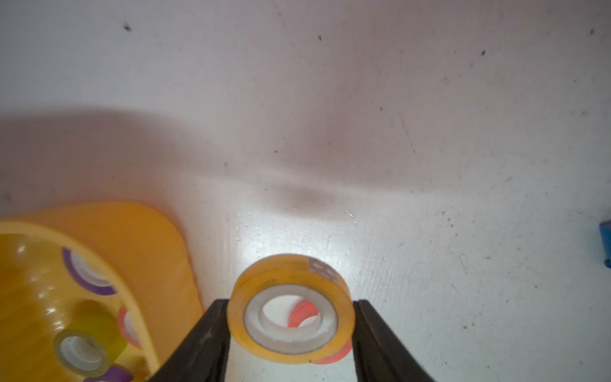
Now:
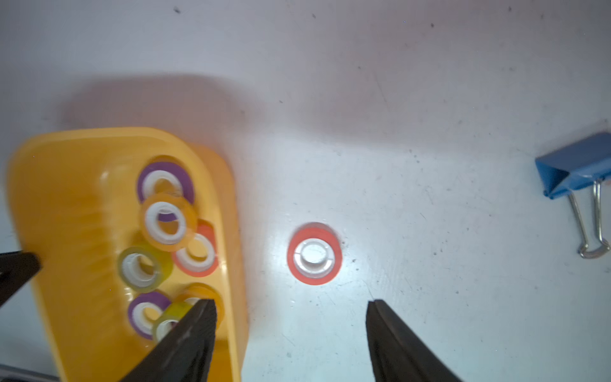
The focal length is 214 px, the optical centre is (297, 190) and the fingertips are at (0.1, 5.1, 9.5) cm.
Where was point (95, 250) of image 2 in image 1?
[26, 333]
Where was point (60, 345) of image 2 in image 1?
out of view
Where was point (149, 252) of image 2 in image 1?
[89, 335]
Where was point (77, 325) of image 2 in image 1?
out of view
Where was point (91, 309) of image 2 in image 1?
out of view
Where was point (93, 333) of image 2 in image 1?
out of view
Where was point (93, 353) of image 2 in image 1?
out of view
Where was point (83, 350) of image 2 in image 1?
out of view
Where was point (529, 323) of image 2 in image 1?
out of view
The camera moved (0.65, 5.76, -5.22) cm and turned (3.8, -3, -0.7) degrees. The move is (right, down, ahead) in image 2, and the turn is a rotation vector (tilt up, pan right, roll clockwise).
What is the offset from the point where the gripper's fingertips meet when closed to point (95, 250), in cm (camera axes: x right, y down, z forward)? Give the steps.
In image 1: (26, 333)
Lens distortion: small
With the camera's turn undone = (26, 333) rotated by (-3.8, 3, 0.7) degrees = (40, 341)
Parallax in y = 341 - 250 = 91 px
Pixels from centre = 341 - 190 = 151 px
Depth = (focal length * move down - pixels from centre * move ahead) / parallax = (214 * 5.76 - 151 * (-5.22)) / 91 = (1232.64 - (-788.22)) / 91 = 2020.86 / 91 = 22.2 cm
Right of the camera ~ -21.0 cm
Down from the camera ~ 5.8 cm
From the fingertips = (right, down, depth) - fingertips = (-21.0, 5.8, 22.2) - (0.1, 5.1, 9.5) = (-21.1, 0.7, 12.7) cm
Between the fingers? no
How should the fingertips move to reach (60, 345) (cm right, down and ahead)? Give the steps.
In image 1: out of view, so can't triangulate
Depth ~ 18.9 cm
Right of the camera ~ -21.0 cm
Down from the camera ~ 12.8 cm
From the fingertips = (right, down, depth) - fingertips = (-21.0, 12.8, 18.9) - (0.1, 5.1, 9.5) = (-21.1, 7.7, 9.4) cm
Between the fingers? no
